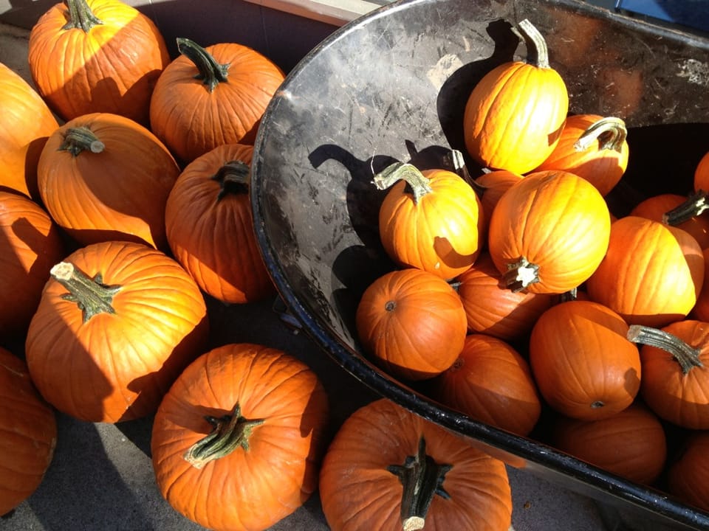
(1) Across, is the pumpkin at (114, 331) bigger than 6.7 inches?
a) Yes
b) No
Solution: a
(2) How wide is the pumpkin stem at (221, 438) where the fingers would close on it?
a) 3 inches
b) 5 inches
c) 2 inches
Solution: c
